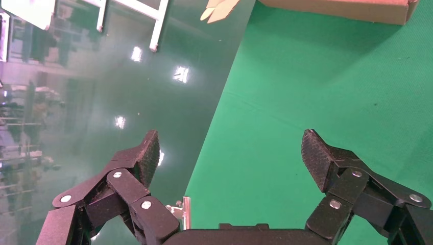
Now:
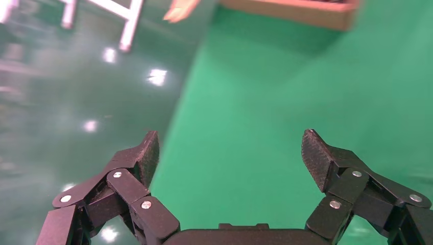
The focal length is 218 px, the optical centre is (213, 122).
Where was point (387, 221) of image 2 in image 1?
on the gripper
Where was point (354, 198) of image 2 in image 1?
on the gripper
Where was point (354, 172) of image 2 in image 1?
on the gripper
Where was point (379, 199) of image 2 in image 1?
on the gripper
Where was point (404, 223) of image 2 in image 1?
on the gripper
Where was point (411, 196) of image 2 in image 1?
on the gripper
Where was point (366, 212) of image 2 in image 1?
on the gripper
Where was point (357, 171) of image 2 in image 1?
on the gripper
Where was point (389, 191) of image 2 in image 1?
on the gripper
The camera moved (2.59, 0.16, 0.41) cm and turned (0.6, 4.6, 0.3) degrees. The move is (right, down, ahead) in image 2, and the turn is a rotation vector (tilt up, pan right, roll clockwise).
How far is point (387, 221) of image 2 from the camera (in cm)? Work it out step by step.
Same point in image 1: it moves with the camera, so can't triangulate
Depth by eye ≈ 9.5 cm
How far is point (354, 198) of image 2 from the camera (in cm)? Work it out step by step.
Same point in image 1: it moves with the camera, so can't triangulate
Depth by eye ≈ 8.7 cm
